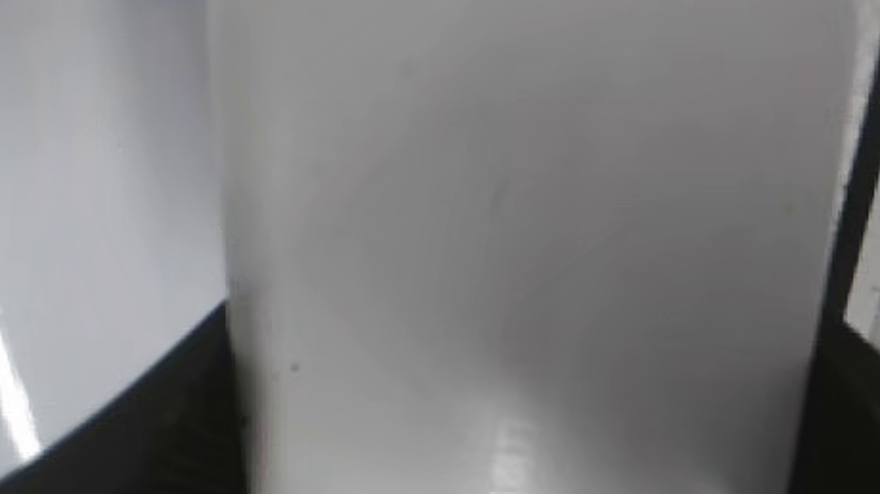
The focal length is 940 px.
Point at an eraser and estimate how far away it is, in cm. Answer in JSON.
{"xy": [536, 69], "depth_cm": 8.7}
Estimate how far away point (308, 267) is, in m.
0.092
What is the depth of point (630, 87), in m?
0.088
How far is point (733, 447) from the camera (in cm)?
9.8
